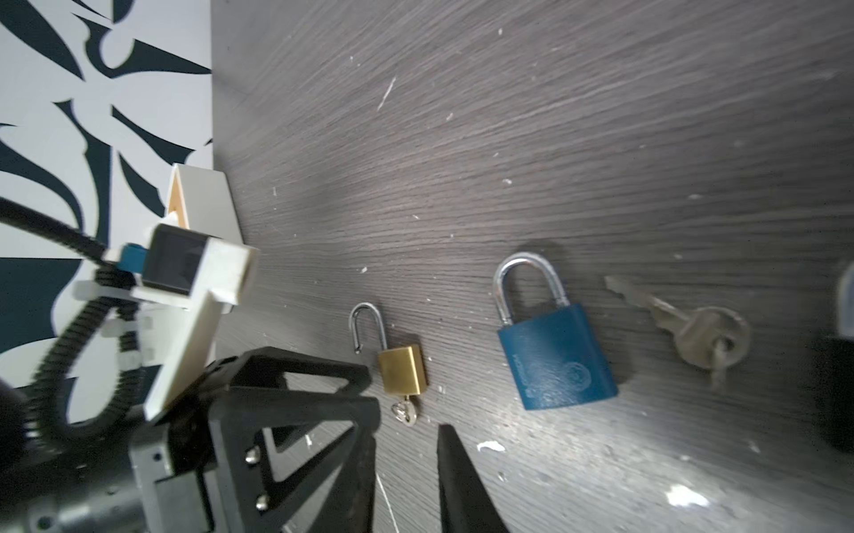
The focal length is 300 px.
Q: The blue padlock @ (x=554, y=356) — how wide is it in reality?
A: 1.4 inches
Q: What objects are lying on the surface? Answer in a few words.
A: padlocks and keys
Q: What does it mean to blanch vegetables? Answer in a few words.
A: briefly boil, then chill quickly
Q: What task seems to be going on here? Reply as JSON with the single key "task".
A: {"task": "handling padlocks and keys with a gripper"}
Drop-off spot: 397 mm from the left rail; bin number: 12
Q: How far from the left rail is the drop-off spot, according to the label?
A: The drop-off spot is 397 mm from the left rail.
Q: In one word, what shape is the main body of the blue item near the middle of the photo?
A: Rectangular
